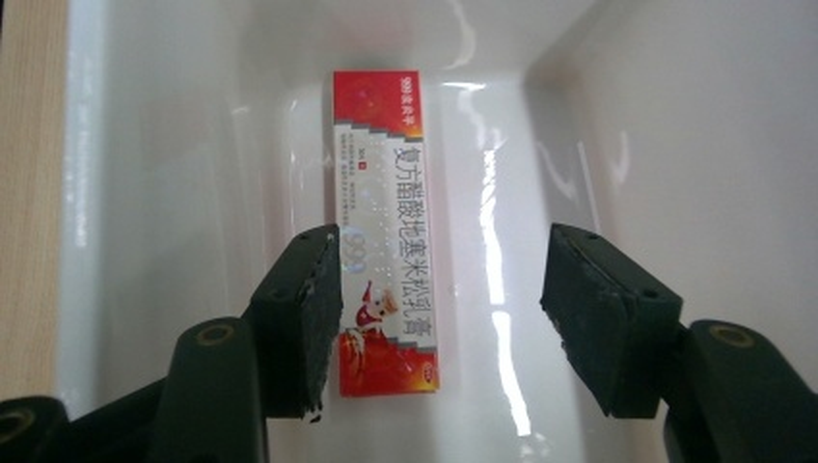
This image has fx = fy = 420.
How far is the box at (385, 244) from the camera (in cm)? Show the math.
Real size ≈ 14.0 cm
Endpoints: (382, 73), (389, 393)
Size in pixels = √((389 − 382)² + (393 − 73)²) = 320 px
Depth = focal length × real size / size in pixels = 420 × 14.0 / 320 = 18.4 cm
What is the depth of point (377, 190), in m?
0.182
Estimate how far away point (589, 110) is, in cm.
21.1
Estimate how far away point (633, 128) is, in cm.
18.7
